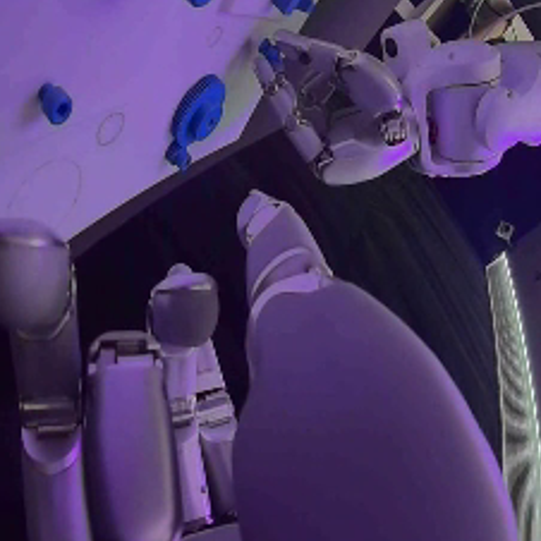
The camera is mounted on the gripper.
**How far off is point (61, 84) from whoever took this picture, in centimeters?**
13.5 centimeters.

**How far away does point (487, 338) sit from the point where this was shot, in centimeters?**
221.7 centimeters.

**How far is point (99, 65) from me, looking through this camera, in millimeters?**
152 millimeters.

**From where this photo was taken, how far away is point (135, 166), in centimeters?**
26.8 centimeters.

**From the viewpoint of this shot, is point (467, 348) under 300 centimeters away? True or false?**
True.

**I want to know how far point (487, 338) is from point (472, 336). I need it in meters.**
0.400 meters.

